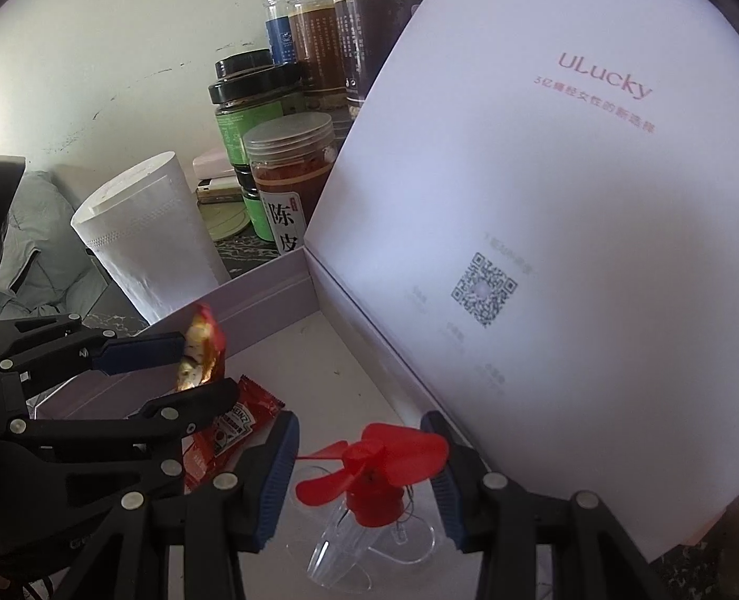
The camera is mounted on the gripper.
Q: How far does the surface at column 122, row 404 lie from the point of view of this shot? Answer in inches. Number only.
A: 6.5
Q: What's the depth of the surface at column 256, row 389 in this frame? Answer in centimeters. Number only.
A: 17.9
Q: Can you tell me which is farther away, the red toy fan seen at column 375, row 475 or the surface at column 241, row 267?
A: surface at column 241, row 267
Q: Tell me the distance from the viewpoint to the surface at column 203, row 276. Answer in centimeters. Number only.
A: 17.6
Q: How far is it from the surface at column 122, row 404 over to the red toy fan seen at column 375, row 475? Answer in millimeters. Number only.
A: 189
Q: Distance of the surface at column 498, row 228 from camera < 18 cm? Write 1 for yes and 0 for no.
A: 1
